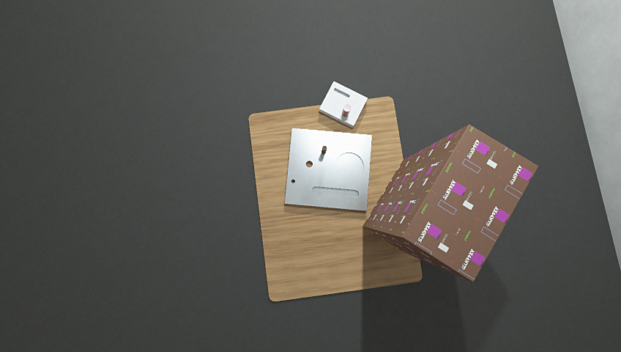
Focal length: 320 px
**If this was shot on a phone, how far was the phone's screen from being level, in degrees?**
6°

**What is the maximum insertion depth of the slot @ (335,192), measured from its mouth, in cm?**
0.6 cm

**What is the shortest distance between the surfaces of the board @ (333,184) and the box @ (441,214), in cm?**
0.9 cm

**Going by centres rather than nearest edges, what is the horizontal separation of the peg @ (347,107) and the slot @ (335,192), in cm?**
14.8 cm

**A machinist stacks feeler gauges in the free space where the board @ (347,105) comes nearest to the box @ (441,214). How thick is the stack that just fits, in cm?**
11.2 cm

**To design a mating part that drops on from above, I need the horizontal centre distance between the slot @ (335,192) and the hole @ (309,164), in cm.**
7.1 cm

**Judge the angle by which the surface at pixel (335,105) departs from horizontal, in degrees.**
0°

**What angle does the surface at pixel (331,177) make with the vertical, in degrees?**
89°

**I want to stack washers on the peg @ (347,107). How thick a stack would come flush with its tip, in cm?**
3.3 cm

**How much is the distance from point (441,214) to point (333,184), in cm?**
26.7 cm

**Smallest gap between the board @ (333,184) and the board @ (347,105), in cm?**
1.3 cm

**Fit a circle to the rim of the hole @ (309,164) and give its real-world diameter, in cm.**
1.3 cm

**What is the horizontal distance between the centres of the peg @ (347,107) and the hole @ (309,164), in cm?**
11.6 cm

